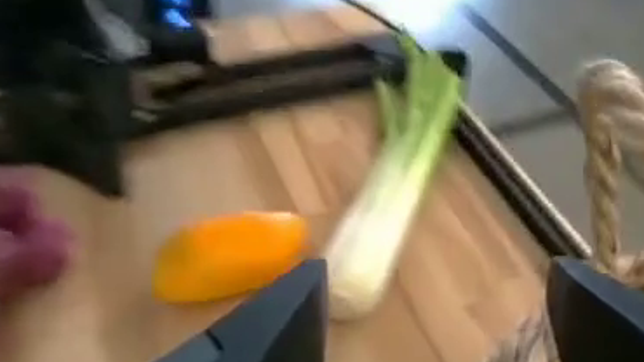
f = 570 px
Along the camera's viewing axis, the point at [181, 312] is 440mm out.
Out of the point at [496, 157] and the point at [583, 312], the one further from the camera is the point at [496, 157].
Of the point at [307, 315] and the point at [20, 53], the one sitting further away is the point at [20, 53].
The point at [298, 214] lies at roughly 510mm from the camera.
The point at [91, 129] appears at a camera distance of 365mm.
